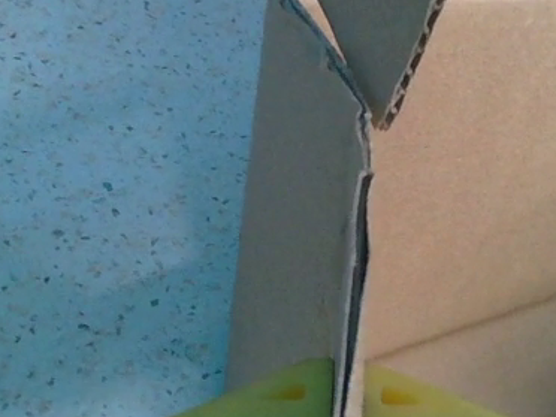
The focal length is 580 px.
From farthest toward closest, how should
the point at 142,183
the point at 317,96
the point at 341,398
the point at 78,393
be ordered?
1. the point at 142,183
2. the point at 78,393
3. the point at 317,96
4. the point at 341,398

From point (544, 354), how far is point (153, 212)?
174mm

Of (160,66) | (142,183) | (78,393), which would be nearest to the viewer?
(78,393)

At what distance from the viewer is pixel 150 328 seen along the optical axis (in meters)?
0.22

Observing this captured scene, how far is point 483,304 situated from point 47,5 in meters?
0.23

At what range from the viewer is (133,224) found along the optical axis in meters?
0.24

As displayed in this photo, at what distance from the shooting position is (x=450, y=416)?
7.2 cm

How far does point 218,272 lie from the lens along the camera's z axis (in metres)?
0.24

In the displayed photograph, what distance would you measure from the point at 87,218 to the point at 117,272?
2.5 centimetres

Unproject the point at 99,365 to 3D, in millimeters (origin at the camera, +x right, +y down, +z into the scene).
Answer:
(-62, 54, 211)

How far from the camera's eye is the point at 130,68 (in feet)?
0.89

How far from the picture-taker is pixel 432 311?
0.713 ft

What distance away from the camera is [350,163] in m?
0.09

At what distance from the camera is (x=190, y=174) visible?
255mm

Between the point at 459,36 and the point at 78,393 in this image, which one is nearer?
the point at 459,36

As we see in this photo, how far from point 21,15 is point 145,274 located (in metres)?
0.14

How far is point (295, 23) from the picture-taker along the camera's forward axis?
0.11m

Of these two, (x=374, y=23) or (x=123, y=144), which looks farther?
(x=123, y=144)

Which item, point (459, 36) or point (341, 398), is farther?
point (459, 36)

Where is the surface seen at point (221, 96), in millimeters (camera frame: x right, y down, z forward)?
(-26, -53, 277)

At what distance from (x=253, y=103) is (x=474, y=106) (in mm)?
146

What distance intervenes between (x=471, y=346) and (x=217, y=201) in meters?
0.12

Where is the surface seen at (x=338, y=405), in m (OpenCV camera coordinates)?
(0.007, 0.024, 0.070)
